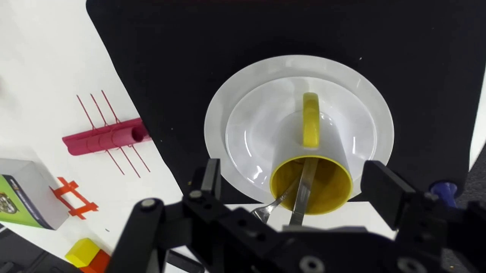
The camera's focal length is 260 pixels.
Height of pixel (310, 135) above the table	4 inches
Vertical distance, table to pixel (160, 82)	0 inches
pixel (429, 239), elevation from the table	10 inches
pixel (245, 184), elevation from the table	1 inch
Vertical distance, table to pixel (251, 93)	1 inch
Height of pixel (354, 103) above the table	1 inch
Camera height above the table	12 inches
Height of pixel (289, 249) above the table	10 inches
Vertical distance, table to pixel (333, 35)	0 inches
